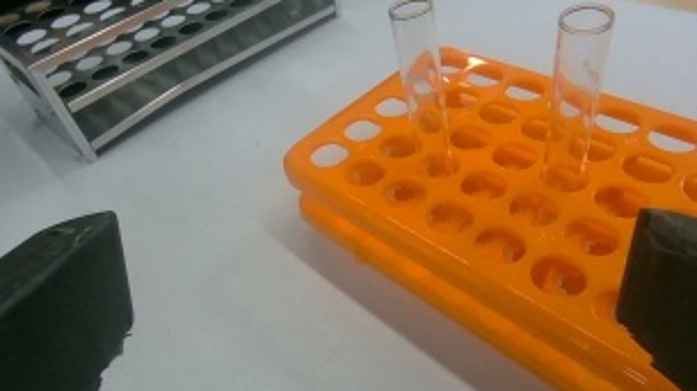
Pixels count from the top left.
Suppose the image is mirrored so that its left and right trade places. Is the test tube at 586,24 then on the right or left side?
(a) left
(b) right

a

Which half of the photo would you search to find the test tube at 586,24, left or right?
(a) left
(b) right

b

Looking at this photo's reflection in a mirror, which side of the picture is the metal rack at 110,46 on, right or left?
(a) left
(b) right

b

